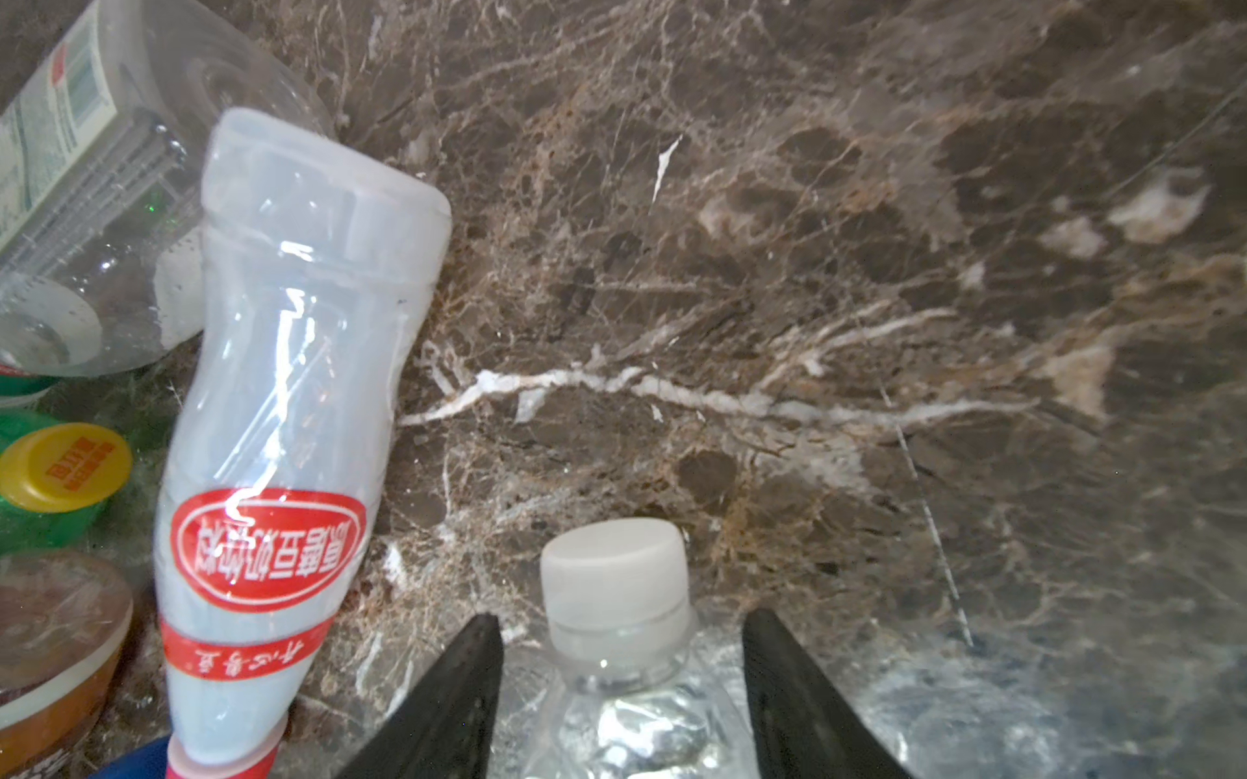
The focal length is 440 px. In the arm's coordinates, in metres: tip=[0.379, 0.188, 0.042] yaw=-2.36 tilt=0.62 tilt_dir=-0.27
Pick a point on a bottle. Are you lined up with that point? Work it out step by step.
Bottle: at (327, 234)
Spot straight below the gripper: (658, 585)
Gap right in the picture ≈ -0.064 m
Gap up in the picture ≈ 0.083 m
Picture right, in the arm's axes = (cos(yaw), sin(yaw)) = (cos(-2.36), sin(-2.36)) = (-0.710, -0.704)
Picture up, in the arm's axes = (-sin(yaw), cos(yaw)) = (0.704, -0.710)
Move = gap right · picture right + gap up · picture up = -0.064 · (-0.710, -0.704) + 0.083 · (0.704, -0.710) = (0.104, -0.014) m
New position = tip + move = (0.379, 0.188) + (0.104, -0.014) = (0.483, 0.174) m
Distance to move = √(0.104² + (-0.014)²) = 0.105 m
Lined up (within 0.02 m)? 0.105 ≥ 0.02, so no
